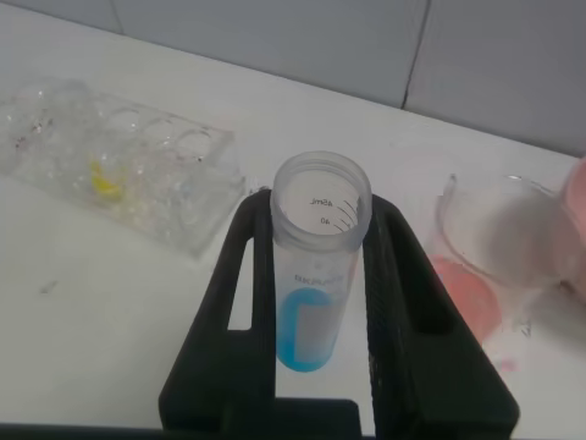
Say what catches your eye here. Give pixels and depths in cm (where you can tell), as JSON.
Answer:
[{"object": "container", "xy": [496, 264], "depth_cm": 32.9}, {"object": "tube", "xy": [316, 264]}]

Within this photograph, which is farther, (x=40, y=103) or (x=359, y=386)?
(x=40, y=103)

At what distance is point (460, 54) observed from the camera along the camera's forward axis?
378 millimetres

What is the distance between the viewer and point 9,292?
31.6 cm

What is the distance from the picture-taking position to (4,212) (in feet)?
1.20

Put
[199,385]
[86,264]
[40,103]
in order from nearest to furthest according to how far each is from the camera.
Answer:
[199,385]
[86,264]
[40,103]

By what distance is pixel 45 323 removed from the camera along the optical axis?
30.1 centimetres

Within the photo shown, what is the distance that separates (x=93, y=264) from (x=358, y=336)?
22.6cm

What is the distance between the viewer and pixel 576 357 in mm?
284

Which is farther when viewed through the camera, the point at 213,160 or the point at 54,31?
the point at 54,31

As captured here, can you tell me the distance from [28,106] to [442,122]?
1.546ft

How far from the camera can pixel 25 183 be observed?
38.6cm

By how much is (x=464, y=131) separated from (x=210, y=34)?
12.54 inches

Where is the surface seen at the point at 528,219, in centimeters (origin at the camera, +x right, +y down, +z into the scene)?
(20.9, 0.0, 35.6)

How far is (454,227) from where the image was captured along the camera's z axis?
352 mm

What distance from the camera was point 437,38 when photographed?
37.6cm

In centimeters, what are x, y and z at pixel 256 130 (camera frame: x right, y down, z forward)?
(-3.9, -9.7, 43.0)

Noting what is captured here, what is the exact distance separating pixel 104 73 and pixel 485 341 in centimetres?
50.9
